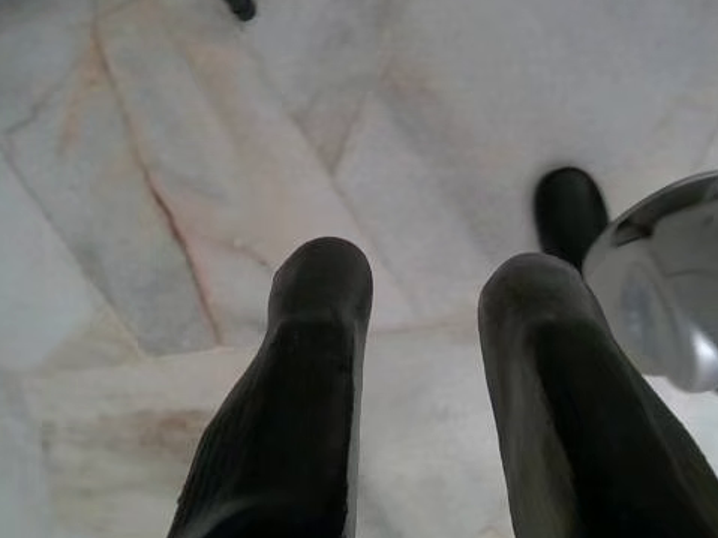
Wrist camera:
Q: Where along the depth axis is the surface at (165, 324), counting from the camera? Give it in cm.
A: 71.9
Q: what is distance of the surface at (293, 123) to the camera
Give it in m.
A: 0.638
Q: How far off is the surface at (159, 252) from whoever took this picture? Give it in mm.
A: 699
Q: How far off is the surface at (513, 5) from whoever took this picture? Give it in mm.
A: 571
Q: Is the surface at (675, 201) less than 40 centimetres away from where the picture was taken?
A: yes
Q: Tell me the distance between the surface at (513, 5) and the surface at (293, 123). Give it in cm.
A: 24.7
